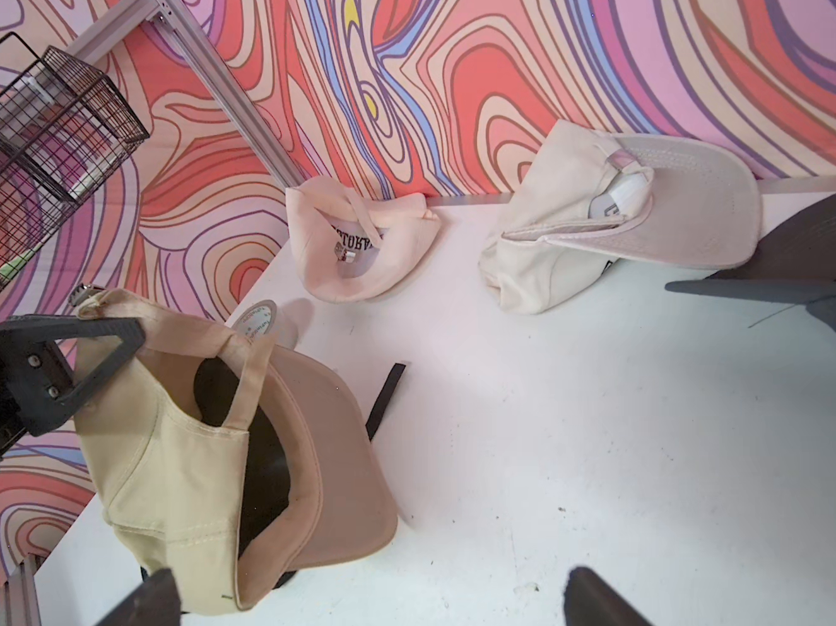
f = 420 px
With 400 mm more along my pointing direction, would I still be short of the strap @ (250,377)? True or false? false
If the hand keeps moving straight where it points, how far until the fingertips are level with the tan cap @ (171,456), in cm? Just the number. 14.9
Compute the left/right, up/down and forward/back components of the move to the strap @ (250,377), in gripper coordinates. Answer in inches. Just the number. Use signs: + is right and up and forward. -3.2, -1.8, 6.6
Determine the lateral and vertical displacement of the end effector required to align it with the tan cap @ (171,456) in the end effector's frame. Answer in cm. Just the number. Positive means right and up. -13.2, -8.9
